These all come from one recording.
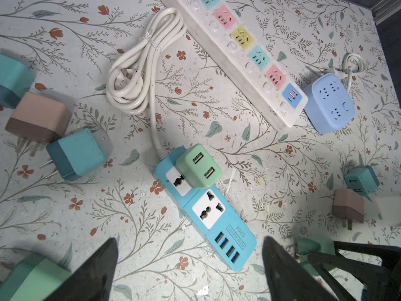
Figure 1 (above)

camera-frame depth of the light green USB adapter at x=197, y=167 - 6.6 inches.
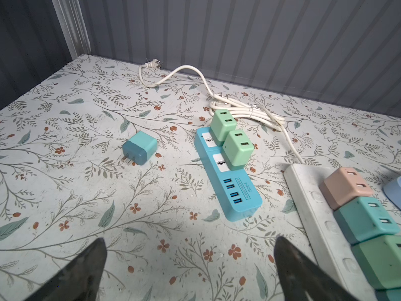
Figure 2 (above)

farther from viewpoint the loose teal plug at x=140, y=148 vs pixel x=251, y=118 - Pixel x=251, y=118.
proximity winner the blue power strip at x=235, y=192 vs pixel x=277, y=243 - Pixel x=277, y=243.
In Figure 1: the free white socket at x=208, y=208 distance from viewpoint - 8.5 inches.
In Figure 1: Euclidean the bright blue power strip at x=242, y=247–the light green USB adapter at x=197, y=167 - 4.9 inches.
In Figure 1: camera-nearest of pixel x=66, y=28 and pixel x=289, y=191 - Pixel x=66, y=28.
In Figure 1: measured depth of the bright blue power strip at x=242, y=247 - 8.6 inches.
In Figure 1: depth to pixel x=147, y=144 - 9.0 inches.
